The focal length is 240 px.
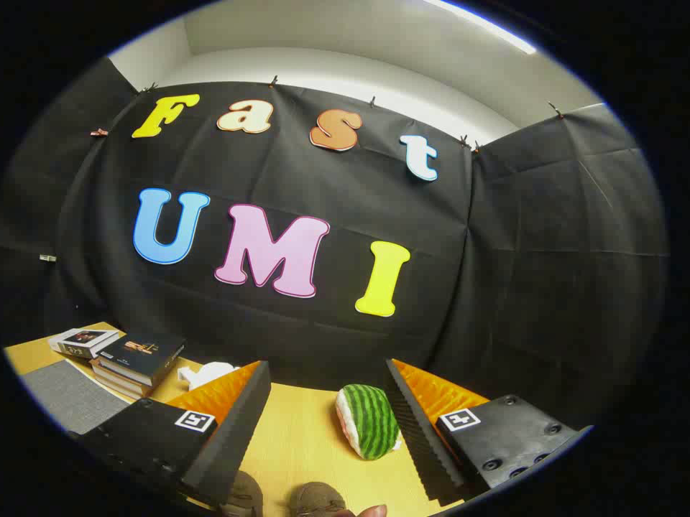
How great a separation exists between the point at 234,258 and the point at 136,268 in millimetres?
410

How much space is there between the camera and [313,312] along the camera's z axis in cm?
78.9

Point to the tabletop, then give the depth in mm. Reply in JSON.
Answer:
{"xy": [297, 438], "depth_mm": 368}

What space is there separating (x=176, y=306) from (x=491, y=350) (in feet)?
3.776

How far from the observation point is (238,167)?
736 millimetres

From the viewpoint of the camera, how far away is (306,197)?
79.8 centimetres

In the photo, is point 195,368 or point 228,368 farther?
point 195,368

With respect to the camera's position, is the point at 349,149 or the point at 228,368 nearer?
the point at 228,368

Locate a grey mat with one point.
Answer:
[70, 396]

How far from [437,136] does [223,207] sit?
106.7 centimetres

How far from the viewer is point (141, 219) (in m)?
0.625

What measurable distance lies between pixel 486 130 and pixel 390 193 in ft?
3.492

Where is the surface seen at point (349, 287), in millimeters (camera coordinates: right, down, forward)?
(17, 118, 828)

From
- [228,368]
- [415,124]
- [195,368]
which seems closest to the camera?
[228,368]

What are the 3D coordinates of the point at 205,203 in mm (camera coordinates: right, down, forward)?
(-481, -227, 702)

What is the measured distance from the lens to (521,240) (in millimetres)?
707

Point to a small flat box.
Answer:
(80, 341)

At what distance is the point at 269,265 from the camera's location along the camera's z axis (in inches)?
29.84

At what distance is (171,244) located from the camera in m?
0.664

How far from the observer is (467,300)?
2.894 feet

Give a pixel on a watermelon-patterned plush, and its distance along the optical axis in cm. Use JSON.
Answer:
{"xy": [369, 420], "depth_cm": 36.5}
